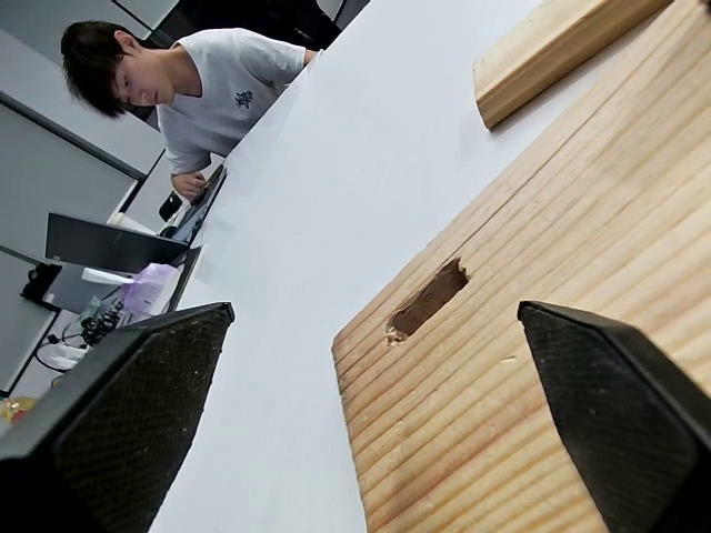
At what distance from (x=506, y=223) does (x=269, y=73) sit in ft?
3.14

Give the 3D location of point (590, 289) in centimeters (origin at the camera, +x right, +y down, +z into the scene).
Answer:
(7.1, 0.0, 10.7)

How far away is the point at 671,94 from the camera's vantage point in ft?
0.38

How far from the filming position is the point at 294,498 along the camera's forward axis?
0.530 feet

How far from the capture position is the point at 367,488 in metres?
0.13

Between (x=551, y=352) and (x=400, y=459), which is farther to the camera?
(x=400, y=459)

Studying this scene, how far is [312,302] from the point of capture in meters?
0.24

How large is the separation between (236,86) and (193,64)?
0.11m

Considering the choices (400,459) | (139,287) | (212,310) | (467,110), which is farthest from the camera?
(139,287)

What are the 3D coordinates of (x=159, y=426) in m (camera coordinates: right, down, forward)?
(-0.041, 0.027, 0.067)

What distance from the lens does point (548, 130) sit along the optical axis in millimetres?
150

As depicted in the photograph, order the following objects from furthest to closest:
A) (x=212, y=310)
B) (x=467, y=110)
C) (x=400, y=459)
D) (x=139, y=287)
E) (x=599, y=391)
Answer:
(x=139, y=287) > (x=467, y=110) > (x=400, y=459) > (x=212, y=310) > (x=599, y=391)

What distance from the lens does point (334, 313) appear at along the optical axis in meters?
0.21

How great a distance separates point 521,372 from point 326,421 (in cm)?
10.1

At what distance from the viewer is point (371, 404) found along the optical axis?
0.15 meters

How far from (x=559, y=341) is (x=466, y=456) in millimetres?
56

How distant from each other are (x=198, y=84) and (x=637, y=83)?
3.414ft

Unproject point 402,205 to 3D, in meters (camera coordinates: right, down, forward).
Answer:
(0.024, -0.053, 0.216)

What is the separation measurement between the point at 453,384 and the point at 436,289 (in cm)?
4.6

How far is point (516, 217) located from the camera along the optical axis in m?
0.14

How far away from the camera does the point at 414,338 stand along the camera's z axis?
0.15m

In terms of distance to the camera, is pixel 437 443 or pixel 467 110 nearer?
pixel 437 443
